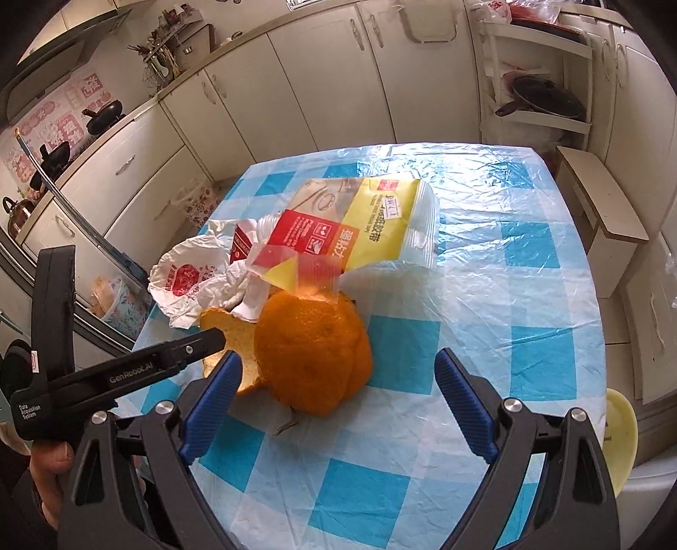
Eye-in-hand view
Estimate depth: point (366,268). Answer in a sentence.
=> It's roughly 231 millimeters from the lens.
Between the glossy wrapper at (360,224) and the checked plastic tablecloth at (508,296), what's the distance? Tell me briefly.
=> Estimated: 127 millimeters.
From this vantage point, how far off is the checked plastic tablecloth at (508,296)? Tell me briefly.
=> 172 millimeters, roughly.
Given 120 millimeters, is the glossy wrapper at (360,224) nearer the camera than that?
=> No
How far off is point (235,285) from point (353,457)? Tell me briefly.
=> Somewhere around 184 millimeters.
So how far is point (320,449) from point (310,274)? Tell me briefly.
=> 119 millimeters or so.
Does the camera see point (213,270) at a greater distance than point (320,449)?
=> Yes
Find the depth of point (353,457). Tell me briefly.
=> 142 millimeters.
